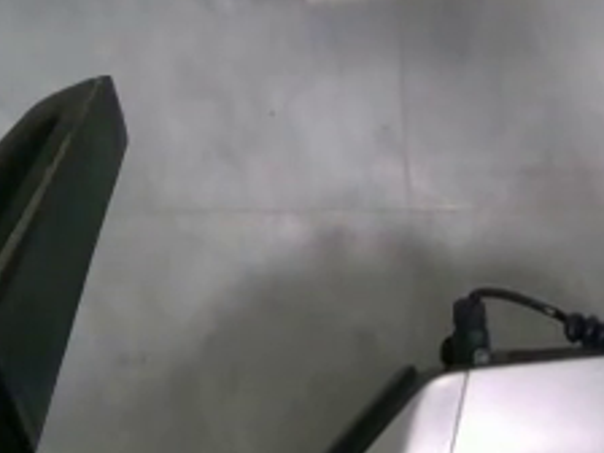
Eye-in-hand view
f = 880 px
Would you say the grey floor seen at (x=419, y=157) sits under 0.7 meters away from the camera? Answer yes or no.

No.

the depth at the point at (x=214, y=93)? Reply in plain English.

From the lens, the point at (x=214, y=93) is about 0.856 meters away.

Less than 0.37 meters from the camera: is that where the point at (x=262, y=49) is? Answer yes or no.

No.

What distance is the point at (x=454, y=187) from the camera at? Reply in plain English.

From the look of it, the point at (x=454, y=187) is 0.869 meters from the camera.

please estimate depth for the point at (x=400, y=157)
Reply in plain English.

Measured from the camera, the point at (x=400, y=157) is 0.868 meters away.

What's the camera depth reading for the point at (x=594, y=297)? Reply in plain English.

The point at (x=594, y=297) sits 0.865 meters from the camera.

